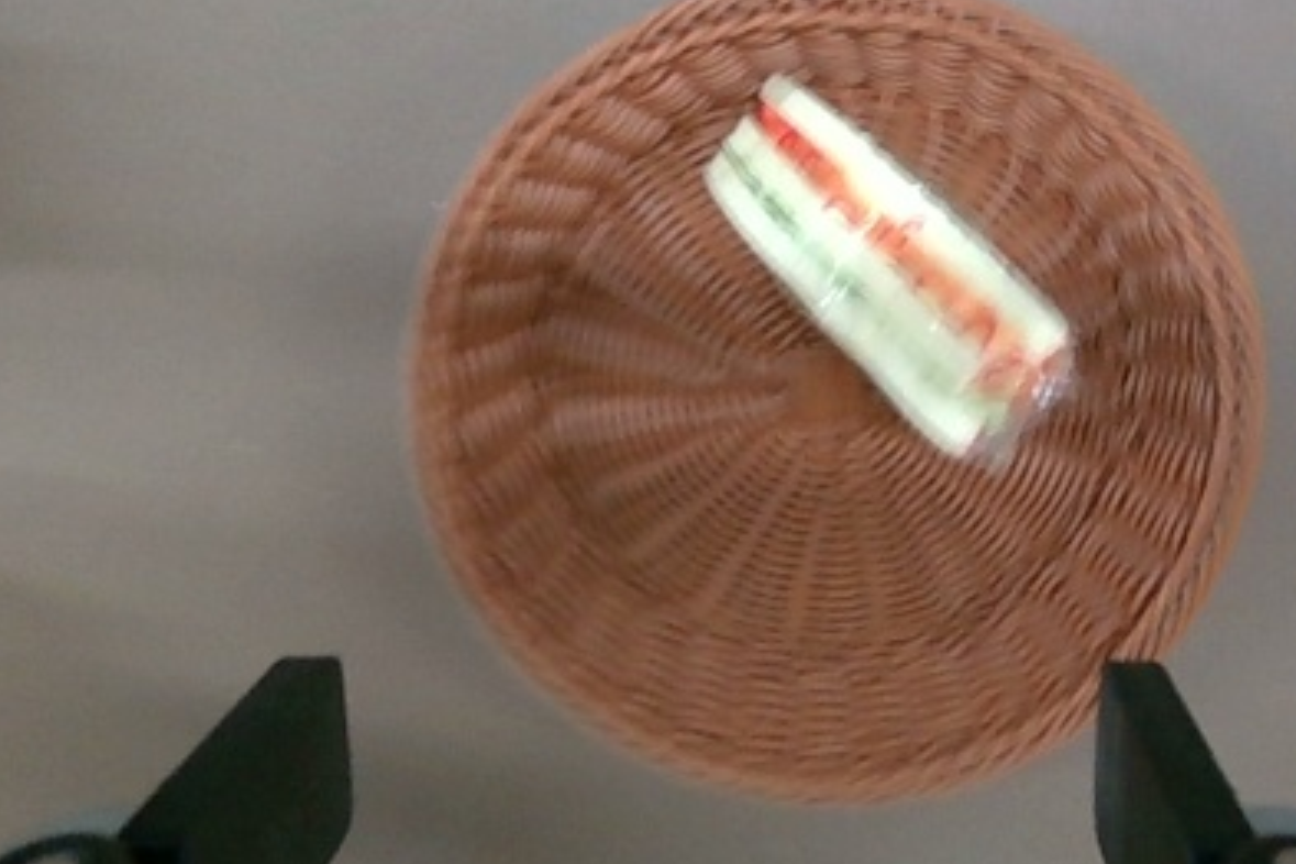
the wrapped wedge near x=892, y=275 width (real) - 2 in.
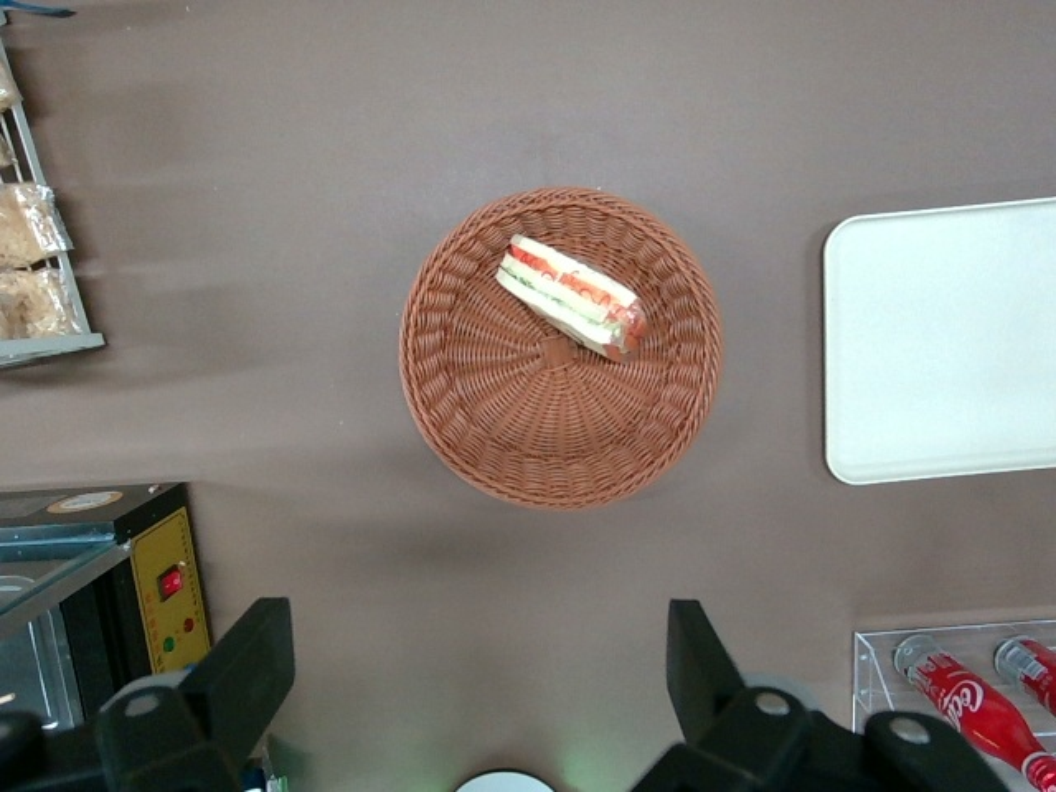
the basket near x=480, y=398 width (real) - 12 in.
